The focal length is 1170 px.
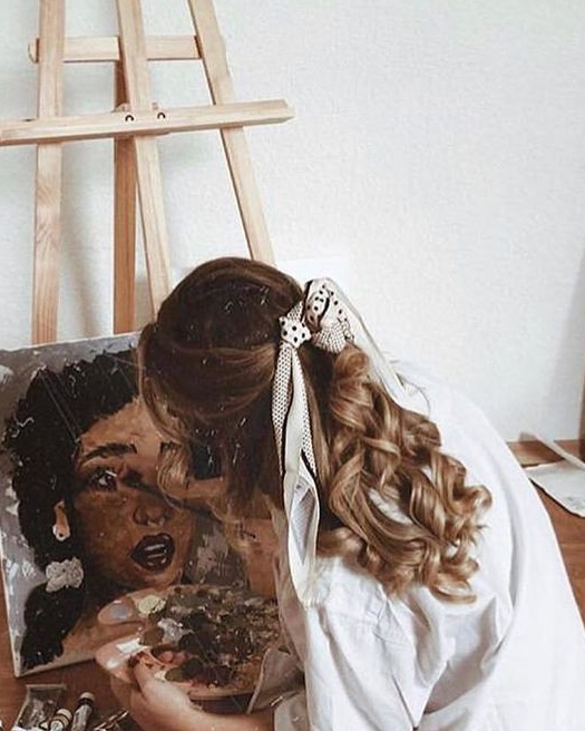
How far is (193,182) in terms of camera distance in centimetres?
191

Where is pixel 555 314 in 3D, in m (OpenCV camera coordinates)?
(0.46, -0.09, 2.08)

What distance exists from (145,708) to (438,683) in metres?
0.40

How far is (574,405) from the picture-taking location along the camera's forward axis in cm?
215

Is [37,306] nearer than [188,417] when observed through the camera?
No

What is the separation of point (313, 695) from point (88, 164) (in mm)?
1045

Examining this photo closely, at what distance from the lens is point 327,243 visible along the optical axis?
6.51 ft

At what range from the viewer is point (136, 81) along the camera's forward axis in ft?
5.21

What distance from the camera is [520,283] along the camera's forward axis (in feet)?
6.73

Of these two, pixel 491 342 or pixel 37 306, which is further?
pixel 491 342

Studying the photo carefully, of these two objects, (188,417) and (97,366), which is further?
(97,366)

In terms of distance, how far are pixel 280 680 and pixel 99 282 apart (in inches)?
33.5

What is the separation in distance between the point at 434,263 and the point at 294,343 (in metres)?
0.96

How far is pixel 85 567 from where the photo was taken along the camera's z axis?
5.21ft

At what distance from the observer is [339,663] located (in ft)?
3.74

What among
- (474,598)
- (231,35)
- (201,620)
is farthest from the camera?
(231,35)

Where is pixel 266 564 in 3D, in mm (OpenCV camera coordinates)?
(-34, 265, 1560)

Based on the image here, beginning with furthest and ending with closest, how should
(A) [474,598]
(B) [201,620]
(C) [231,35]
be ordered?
(C) [231,35] > (B) [201,620] > (A) [474,598]

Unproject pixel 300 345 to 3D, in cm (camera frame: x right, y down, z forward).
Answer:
(1, -2, 111)

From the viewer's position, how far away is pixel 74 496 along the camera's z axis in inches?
61.8

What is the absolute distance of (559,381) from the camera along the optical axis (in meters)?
2.14

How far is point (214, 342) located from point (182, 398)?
0.28 ft

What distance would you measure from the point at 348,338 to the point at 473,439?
0.61 ft
